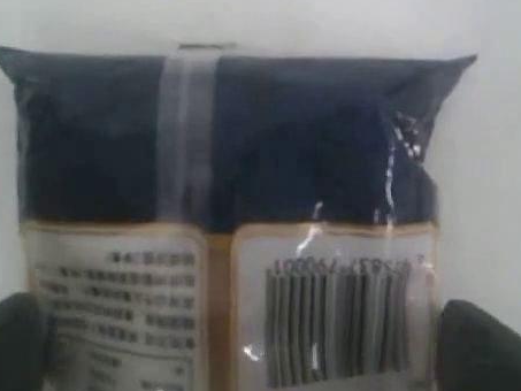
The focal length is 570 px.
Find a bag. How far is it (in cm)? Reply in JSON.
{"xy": [230, 211], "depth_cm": 10.4}
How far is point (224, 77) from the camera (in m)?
0.106
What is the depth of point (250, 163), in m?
0.104
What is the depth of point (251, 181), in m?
0.104
